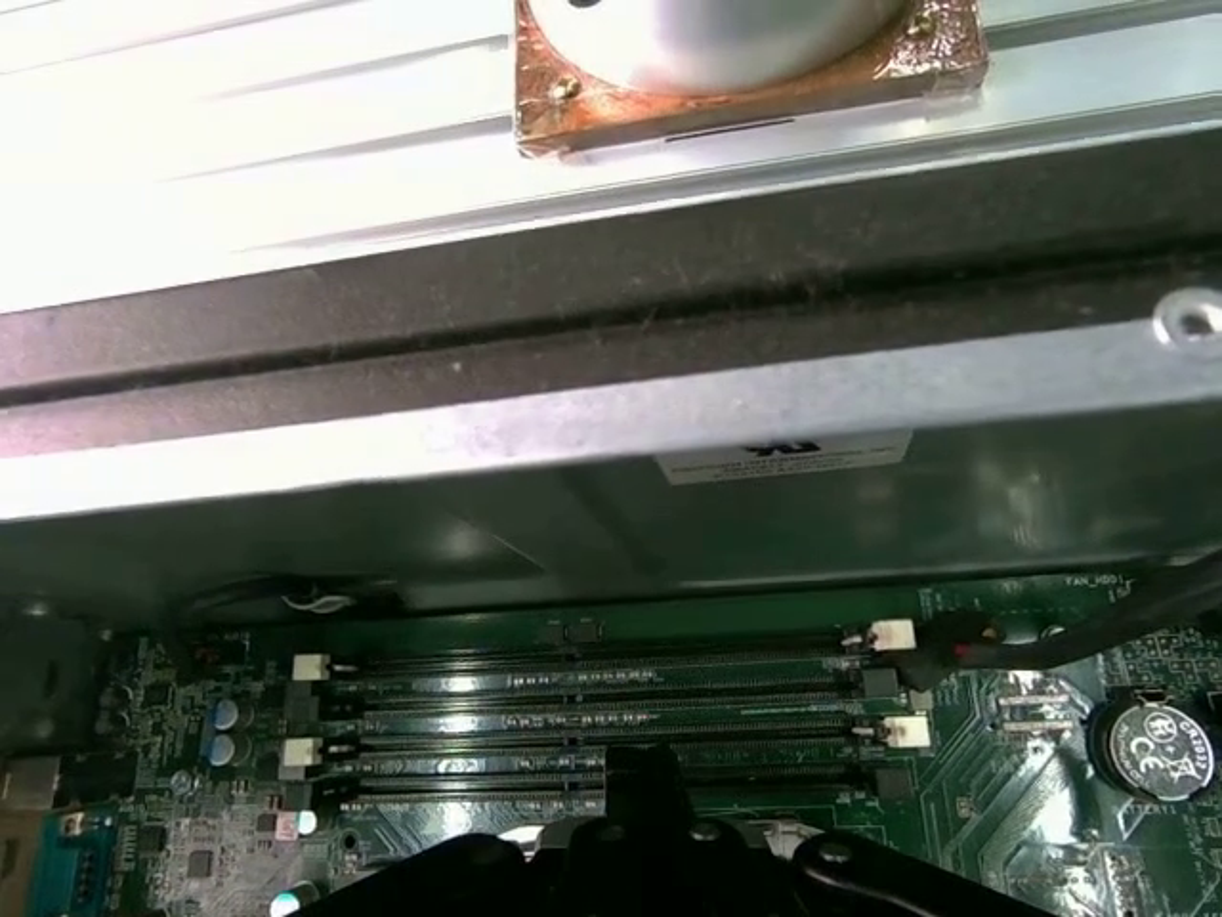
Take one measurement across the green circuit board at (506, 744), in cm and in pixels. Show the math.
Real size ~ 24.9 cm
Edges: (109, 744), (1085, 744)
Size in pixels = 1085 - 109 = 976 px
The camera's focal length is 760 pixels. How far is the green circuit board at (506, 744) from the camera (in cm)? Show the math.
Depth = focal length * real size / size in pixels = 760 * 24.9 / 976 = 19.4 cm
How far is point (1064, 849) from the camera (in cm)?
16.2
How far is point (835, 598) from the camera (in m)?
0.184
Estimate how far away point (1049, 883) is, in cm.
16.1
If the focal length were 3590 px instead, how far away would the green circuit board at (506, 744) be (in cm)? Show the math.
Depth = focal length * real size / size in pixels = 3590 * 24.9 / 976 = 91.6 cm
